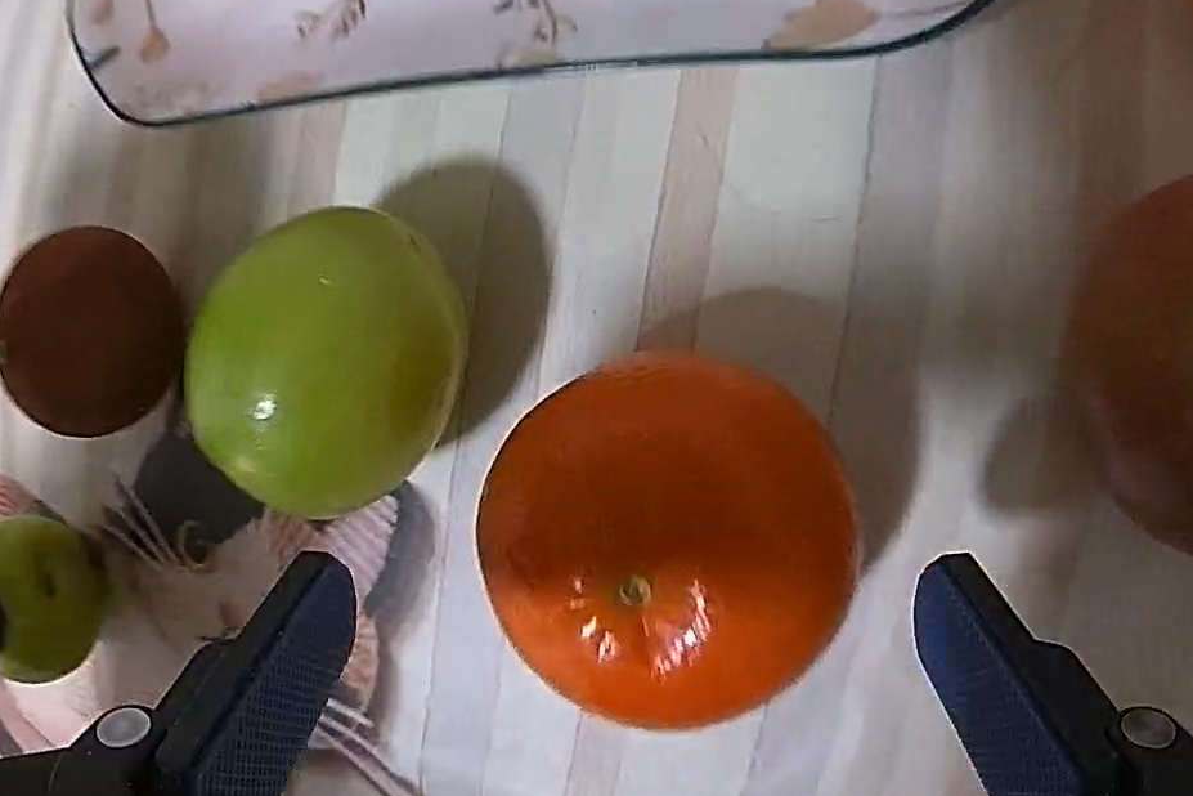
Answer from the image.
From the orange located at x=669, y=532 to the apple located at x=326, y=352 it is 2.6 inches.
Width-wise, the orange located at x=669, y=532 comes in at 2.3 inches.
